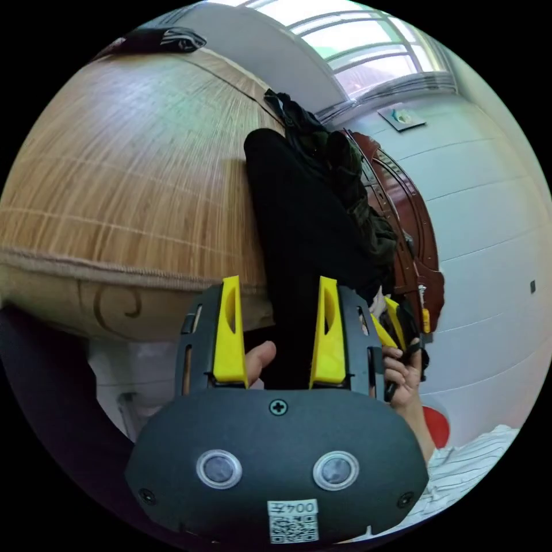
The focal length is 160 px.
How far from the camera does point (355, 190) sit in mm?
639

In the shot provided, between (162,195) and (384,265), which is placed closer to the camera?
(162,195)

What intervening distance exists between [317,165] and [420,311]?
148.3cm

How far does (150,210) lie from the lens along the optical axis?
15.8 cm

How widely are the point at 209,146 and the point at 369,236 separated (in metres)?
0.694

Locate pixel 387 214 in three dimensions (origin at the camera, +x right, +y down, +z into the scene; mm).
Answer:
(1105, -695, 1369)

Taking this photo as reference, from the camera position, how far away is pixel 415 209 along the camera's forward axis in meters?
1.309

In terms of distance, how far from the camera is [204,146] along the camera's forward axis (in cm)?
23.9

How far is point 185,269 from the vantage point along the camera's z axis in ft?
0.614

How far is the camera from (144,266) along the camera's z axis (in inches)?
5.76

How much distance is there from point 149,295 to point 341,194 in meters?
0.741

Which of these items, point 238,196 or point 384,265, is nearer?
point 238,196

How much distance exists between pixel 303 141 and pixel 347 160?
27.0 cm

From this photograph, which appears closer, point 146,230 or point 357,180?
point 146,230

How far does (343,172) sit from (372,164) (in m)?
1.765

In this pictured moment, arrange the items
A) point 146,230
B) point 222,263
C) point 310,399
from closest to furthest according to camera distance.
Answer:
point 310,399
point 146,230
point 222,263

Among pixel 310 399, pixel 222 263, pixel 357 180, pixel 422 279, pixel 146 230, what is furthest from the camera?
pixel 422 279

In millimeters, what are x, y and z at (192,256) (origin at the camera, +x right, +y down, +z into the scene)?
(-120, -34, 198)

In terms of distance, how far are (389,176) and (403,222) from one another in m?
0.690

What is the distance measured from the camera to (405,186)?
1.371 m

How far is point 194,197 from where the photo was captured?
0.214m

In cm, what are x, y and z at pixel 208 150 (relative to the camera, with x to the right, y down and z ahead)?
(-14.9, -27.1, 24.7)

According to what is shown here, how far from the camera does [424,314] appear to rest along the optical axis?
1.119 m
